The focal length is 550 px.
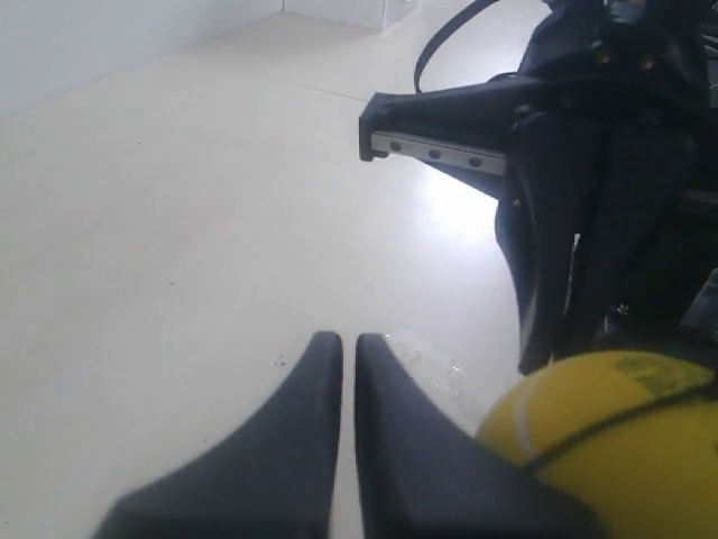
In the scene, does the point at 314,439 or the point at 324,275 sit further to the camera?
the point at 324,275

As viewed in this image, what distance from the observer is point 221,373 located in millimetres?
400

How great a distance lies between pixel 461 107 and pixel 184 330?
300 millimetres

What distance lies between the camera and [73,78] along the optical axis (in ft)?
2.554

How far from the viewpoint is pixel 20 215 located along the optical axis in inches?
21.00

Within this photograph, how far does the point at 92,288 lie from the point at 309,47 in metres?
0.739

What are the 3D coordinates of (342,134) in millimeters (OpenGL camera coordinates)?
(-20, 151, -755)

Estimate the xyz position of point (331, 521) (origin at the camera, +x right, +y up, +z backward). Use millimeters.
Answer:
(-15, -157, -316)

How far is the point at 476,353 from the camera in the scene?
1.440ft

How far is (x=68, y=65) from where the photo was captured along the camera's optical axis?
76.7 cm

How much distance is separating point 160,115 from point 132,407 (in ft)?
1.595

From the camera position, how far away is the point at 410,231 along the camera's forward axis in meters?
0.572

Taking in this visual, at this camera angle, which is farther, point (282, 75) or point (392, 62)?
point (392, 62)

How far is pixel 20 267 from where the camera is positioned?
18.58 inches

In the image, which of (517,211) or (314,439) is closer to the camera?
(314,439)

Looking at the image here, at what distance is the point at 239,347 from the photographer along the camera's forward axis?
0.422m

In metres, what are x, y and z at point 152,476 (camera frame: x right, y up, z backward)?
(-0.122, -0.138, -0.332)

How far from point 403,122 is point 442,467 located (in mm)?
184

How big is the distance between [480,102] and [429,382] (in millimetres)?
250

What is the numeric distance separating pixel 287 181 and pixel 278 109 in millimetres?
211

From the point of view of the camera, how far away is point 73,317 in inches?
16.99

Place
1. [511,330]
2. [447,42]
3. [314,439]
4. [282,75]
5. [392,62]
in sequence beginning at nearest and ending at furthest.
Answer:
1. [314,439]
2. [511,330]
3. [282,75]
4. [392,62]
5. [447,42]

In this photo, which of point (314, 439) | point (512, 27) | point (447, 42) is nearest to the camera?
point (314, 439)
